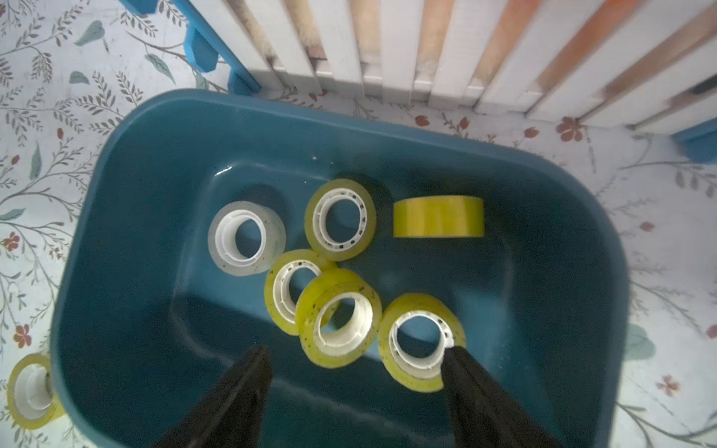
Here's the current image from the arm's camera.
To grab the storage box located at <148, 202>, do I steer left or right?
Left.

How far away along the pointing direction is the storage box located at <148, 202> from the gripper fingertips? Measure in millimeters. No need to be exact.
79 mm.

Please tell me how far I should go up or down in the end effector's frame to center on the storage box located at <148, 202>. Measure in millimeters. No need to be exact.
Up 28 mm.

